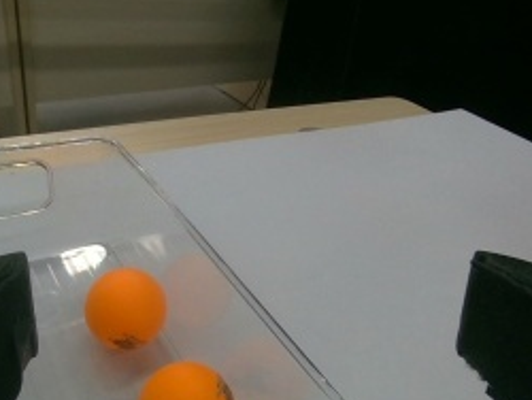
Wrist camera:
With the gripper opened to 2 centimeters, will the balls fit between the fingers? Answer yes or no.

No.

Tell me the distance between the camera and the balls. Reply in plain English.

The balls sit about 21.5 centimeters away.

